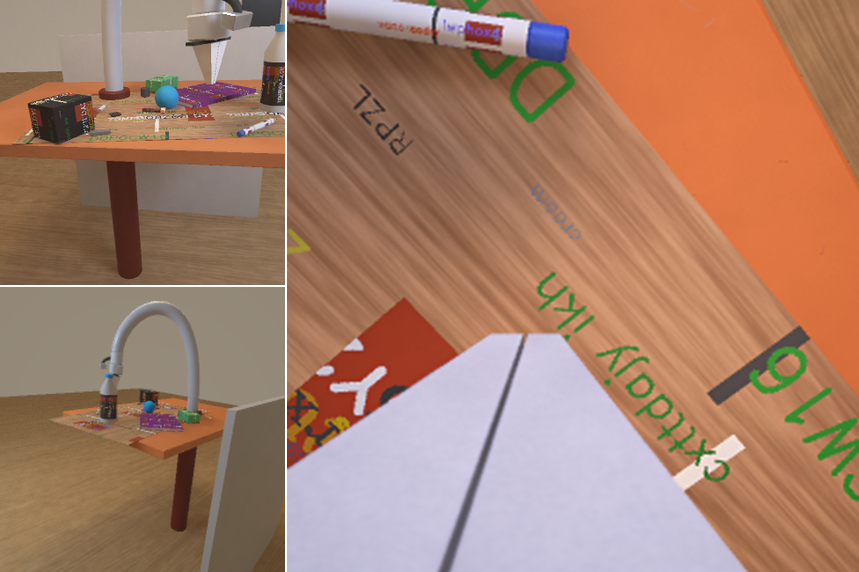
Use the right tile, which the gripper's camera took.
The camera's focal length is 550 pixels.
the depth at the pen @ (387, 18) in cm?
Maybe 15.7cm.

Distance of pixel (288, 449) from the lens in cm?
Somewhere near 22.0cm.

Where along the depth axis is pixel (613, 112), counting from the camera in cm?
Maybe 17.6cm.

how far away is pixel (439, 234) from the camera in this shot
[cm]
It's 19.0cm away.

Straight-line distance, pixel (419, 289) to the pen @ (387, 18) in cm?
Around 9.1cm, point to point.

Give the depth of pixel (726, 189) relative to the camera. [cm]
Maybe 18.5cm.

